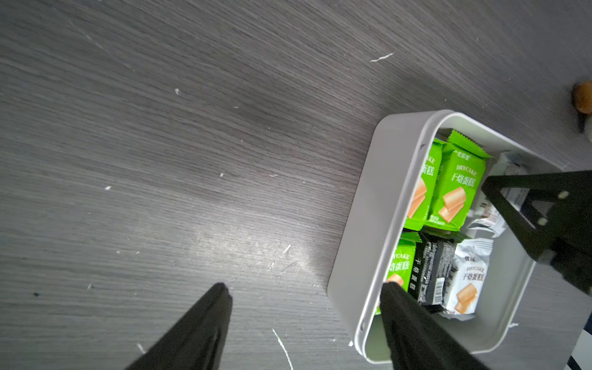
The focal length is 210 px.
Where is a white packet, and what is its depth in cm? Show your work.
Pixel: (465, 279)
Endpoints: (455, 314), (477, 238)
Apparent span = √((477 − 455)² + (314 − 238)²) = 79 px
Actual span ≈ 7.6 cm
Distance from the camera = focal length × actual span / apparent span = 210 × 7.6 / 79 = 20.2 cm
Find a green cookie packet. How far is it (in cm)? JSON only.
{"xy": [401, 265], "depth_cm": 17.6}
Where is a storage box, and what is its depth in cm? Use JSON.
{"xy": [404, 133], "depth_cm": 14.8}
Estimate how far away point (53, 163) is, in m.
0.12
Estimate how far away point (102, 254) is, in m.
0.14
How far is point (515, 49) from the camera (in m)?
0.22
